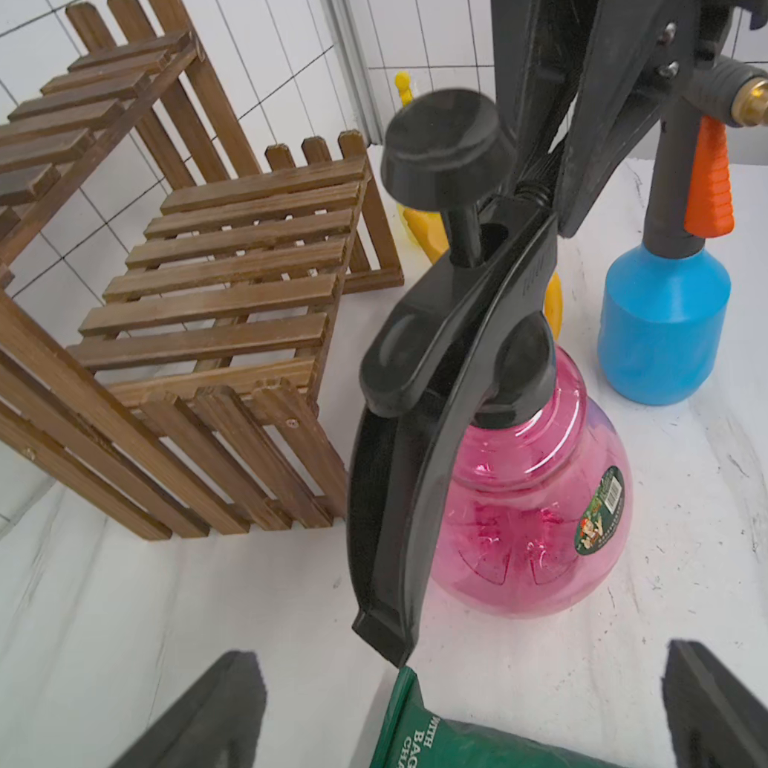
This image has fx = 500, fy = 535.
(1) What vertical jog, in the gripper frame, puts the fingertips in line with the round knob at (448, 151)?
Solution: up 0.081 m
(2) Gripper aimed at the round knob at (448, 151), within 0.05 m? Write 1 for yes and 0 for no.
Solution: 0
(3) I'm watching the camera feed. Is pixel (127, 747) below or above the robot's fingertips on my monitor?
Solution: below
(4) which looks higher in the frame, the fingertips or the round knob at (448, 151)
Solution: the round knob at (448, 151)
